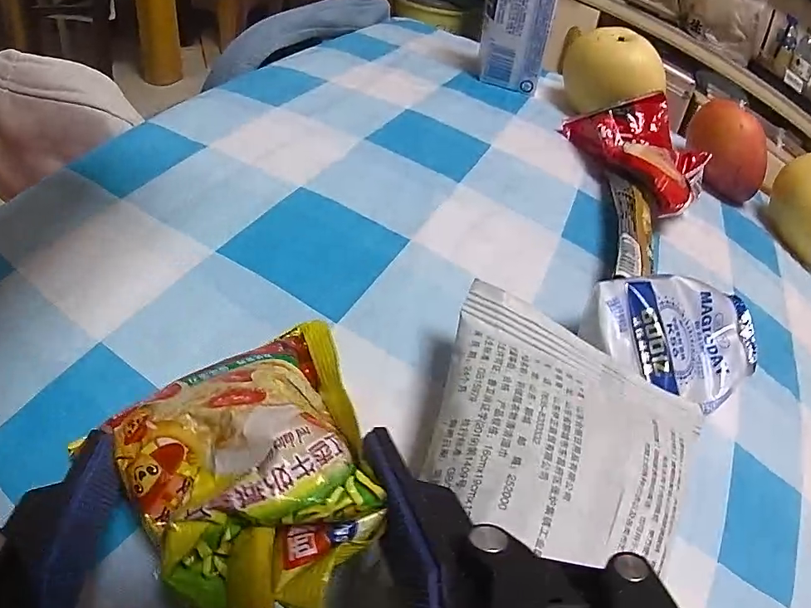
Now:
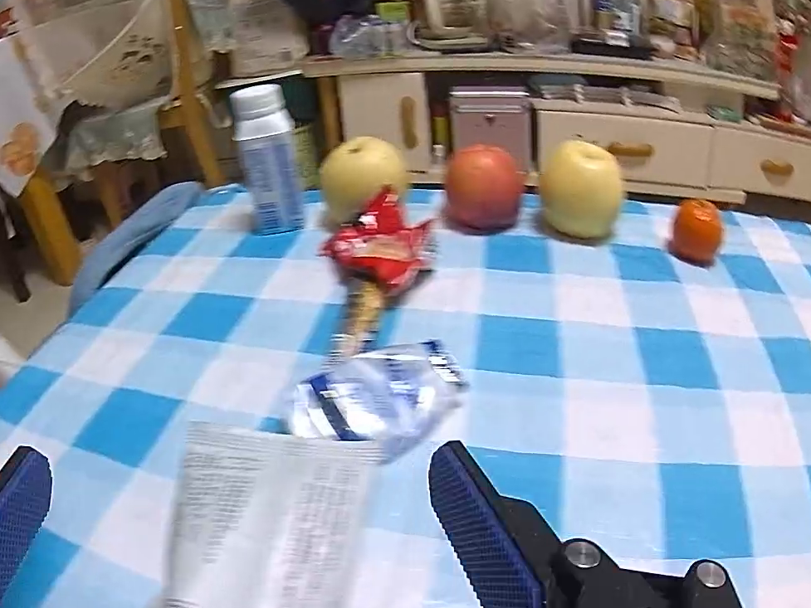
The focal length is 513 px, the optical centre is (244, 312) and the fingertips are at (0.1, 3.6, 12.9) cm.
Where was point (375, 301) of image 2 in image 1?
[646, 214]
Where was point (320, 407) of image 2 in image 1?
[635, 327]
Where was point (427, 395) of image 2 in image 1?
[727, 363]
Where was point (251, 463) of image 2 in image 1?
[569, 381]
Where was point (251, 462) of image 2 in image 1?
[568, 380]
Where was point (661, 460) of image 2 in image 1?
out of view
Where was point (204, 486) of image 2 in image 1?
[509, 397]
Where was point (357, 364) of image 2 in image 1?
[676, 287]
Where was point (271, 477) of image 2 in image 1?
[599, 414]
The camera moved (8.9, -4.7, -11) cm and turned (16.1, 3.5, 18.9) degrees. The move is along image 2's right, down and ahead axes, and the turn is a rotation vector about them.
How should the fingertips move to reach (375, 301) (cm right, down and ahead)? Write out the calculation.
Match in image 1: (646, 214)
Lens distortion: too large to triangulate
Depth ≈ 33.8 cm
Right of the camera ≈ 8.8 cm
Down from the camera ≈ -0.7 cm
From the fingertips = (right, down, depth) - fingertips = (8.8, -0.7, 33.8) - (0.1, 3.6, 12.9) = (8.7, -4.3, 20.9) cm
Would closing now pinch that exact spot? no
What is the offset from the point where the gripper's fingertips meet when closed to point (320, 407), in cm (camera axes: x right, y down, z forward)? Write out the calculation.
Match in image 1: (635, 327)
Lens distortion: too large to triangulate
Depth ≈ 25.3 cm
Right of the camera = (x - centre x) × depth / focal length = (320 - 244) × 25.3 / 513 = 3.7 cm
Down from the camera = (y - centre y) × depth / focal length = (407 - 312) × 25.3 / 513 = 4.7 cm
From the fingertips = (right, down, depth) - fingertips = (3.7, 4.7, 25.3) - (0.1, 3.6, 12.9) = (3.6, 1.1, 12.4) cm
Would closing now pinch that exact spot? no
